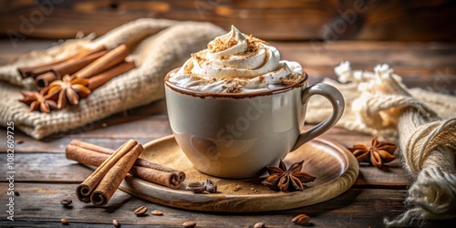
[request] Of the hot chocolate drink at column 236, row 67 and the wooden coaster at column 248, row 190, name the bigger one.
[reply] Measured along its longest side, the larger of the hot chocolate drink at column 236, row 67 and the wooden coaster at column 248, row 190 is the wooden coaster.
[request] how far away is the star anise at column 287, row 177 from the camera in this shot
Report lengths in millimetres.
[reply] The scene depth at the star anise at column 287, row 177 is 610 mm.
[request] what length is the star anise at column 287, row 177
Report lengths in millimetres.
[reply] Along its longest axis, the star anise at column 287, row 177 measures 37 mm.
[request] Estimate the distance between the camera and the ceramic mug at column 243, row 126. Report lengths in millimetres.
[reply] The range from the camera to the ceramic mug at column 243, row 126 is 608 mm.
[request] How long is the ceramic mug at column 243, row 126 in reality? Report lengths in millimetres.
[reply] Tip to tip, the ceramic mug at column 243, row 126 measures about 119 mm.
